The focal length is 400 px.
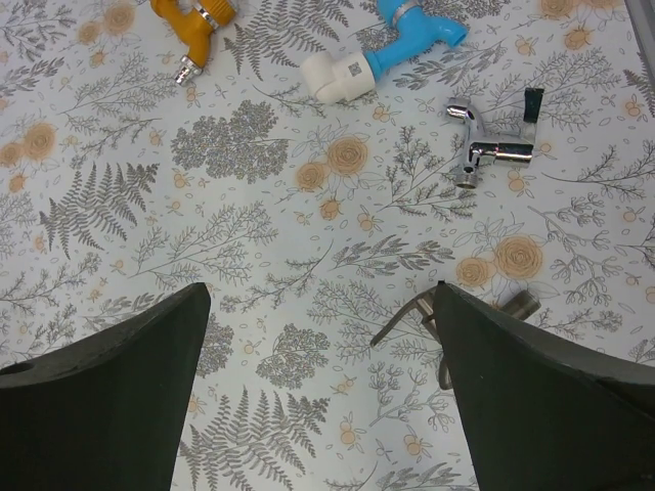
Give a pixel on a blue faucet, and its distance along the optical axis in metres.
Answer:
(415,35), 0.367 metres

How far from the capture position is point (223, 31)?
0.435 meters

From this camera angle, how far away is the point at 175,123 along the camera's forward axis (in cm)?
43.2

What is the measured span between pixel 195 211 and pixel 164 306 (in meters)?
0.313

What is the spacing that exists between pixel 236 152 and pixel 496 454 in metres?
0.373

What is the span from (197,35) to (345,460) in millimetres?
443

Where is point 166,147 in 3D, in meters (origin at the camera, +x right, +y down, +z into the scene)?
(-0.172, -0.107, 0.431)

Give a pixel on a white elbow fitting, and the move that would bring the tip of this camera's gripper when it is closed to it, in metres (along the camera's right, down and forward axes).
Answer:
(337,75), offset (0.013, -0.174, 0.215)

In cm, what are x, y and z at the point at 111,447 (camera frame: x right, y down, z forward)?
(-4.4, 4.1, 8.2)

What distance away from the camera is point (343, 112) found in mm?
397

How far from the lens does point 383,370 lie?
359mm

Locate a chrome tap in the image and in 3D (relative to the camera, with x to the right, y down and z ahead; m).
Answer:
(490,143), at (0.143, -0.089, 0.345)

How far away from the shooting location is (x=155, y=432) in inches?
4.05

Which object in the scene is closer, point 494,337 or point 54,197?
point 494,337

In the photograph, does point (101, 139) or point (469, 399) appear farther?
point (101, 139)

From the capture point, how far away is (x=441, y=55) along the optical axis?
38.5cm

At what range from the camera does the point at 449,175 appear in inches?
14.56

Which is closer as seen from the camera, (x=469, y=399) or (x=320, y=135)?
(x=469, y=399)

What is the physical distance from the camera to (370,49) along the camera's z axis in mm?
400

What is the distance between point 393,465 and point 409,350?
0.330 feet
